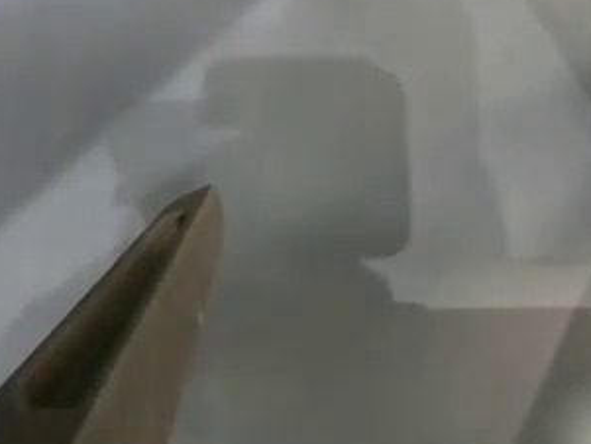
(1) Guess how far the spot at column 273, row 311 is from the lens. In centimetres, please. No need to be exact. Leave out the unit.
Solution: 14
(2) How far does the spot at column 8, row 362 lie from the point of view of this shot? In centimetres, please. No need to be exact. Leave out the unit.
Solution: 15
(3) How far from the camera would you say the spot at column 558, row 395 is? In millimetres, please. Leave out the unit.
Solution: 126
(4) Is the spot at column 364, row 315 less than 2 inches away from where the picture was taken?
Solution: Nope
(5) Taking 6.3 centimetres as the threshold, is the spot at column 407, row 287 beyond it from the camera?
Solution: Yep
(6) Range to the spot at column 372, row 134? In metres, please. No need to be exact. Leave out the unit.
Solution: 0.15
